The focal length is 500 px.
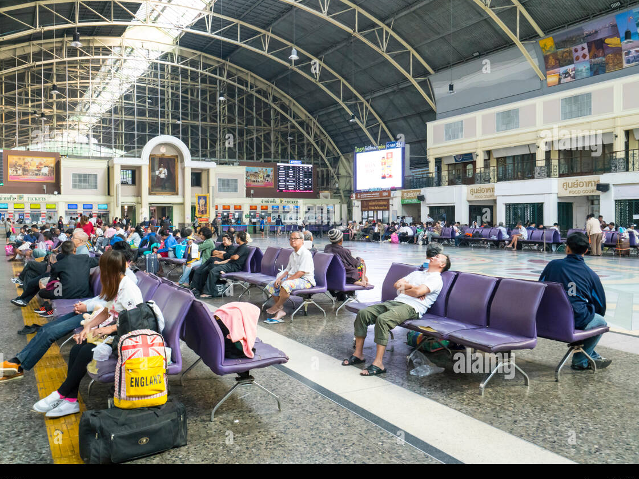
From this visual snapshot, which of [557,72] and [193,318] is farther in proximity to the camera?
[557,72]

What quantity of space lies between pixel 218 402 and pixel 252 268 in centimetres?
660

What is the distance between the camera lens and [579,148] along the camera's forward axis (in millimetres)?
28893

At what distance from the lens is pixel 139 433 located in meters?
3.07

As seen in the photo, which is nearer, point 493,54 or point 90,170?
point 493,54

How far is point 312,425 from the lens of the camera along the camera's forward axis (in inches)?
144

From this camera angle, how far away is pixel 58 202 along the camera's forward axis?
135 feet

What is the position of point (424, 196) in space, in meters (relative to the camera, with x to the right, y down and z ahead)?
(7.83, -3.23, 37.45)

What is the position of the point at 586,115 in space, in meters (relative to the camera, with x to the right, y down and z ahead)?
(14.72, -6.87, 27.82)

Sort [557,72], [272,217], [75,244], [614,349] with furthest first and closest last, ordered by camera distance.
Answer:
[272,217]
[557,72]
[75,244]
[614,349]

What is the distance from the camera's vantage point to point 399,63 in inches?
1381

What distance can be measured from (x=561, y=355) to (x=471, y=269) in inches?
337

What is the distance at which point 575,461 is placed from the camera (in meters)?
3.05

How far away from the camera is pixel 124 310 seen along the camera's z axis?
3559 mm

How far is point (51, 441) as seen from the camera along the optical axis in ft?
11.1

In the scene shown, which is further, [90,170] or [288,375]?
[90,170]

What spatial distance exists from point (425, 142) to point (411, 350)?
3559 cm

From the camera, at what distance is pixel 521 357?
18.2ft

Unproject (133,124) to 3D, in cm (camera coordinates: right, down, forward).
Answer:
(-1712, -1064, 4619)

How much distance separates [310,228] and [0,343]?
33734 millimetres

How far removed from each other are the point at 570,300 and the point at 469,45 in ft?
96.2

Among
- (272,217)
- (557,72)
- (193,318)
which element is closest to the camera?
(193,318)

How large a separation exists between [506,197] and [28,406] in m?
31.3
